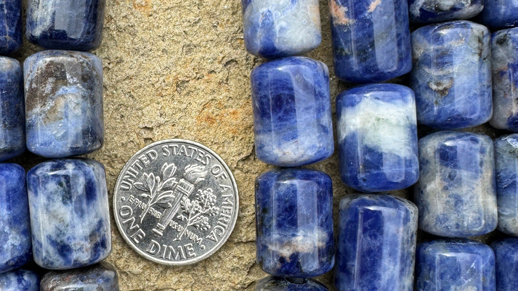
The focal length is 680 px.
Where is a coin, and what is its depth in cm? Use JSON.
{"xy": [176, 201], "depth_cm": 10.1}
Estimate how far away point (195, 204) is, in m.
0.102
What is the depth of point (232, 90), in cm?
10.3
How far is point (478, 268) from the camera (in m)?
0.092
